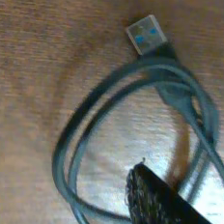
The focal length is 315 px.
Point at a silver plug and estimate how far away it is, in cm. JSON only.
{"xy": [146, 39], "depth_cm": 13.7}
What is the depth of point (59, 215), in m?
0.15
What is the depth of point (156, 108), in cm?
14.6
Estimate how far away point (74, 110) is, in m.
0.14
